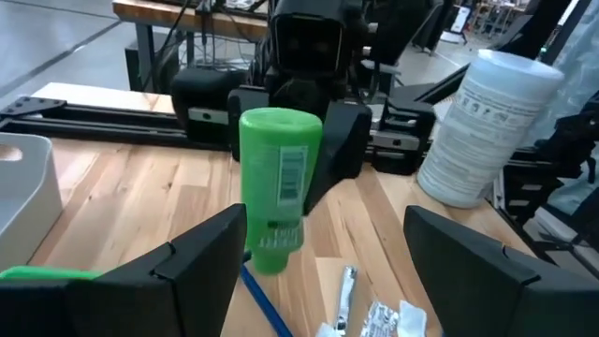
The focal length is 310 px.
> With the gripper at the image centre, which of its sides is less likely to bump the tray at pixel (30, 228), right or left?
right
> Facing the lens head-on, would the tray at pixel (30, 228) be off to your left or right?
right
